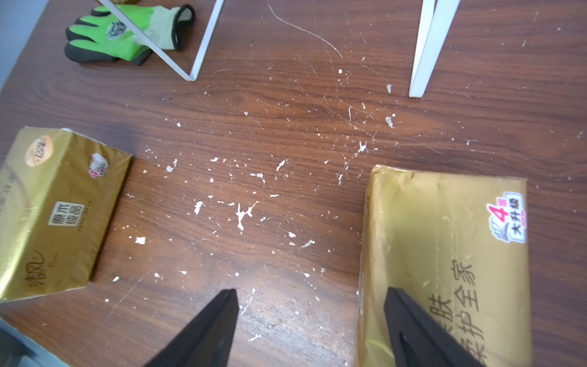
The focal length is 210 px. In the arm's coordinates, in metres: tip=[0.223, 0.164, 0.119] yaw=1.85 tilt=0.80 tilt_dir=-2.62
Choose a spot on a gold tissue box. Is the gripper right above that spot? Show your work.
Gold tissue box: at (62, 172)
Going straight down, the gripper lands at: (335, 278)
Gap right in the picture ≈ -0.276 m
Gap up in the picture ≈ 0.095 m
Picture right, in the arm's axes = (cos(yaw), sin(yaw)) = (cos(1.85), sin(1.85)) = (-0.276, 0.961)
Picture up, in the arm's axes = (-sin(yaw), cos(yaw)) = (-0.961, -0.276)
Move = gap right · picture right + gap up · picture up = -0.276 · (-0.276, 0.961) + 0.095 · (-0.961, -0.276) = (-0.015, -0.291) m
Target = tip + move = (0.223, 0.164) + (-0.015, -0.291) = (0.208, -0.127) m
Length of the move = √((-0.015)² + (-0.291)²) = 0.291 m
Lined up (within 0.02 m)? 0.291 ≥ 0.02, so no
